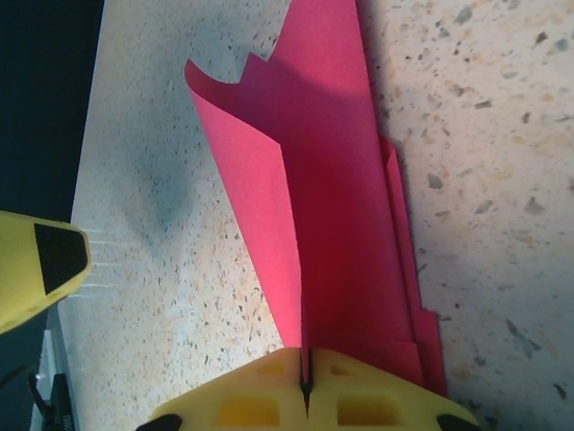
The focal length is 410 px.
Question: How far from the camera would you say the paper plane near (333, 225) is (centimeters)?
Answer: 10.2

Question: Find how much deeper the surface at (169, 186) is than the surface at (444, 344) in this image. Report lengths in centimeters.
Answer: 14.9

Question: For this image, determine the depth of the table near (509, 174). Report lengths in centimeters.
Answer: 7.2

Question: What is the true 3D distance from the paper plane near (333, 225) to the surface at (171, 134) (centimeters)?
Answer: 16.2

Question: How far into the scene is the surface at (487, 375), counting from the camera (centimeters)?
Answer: 7.2

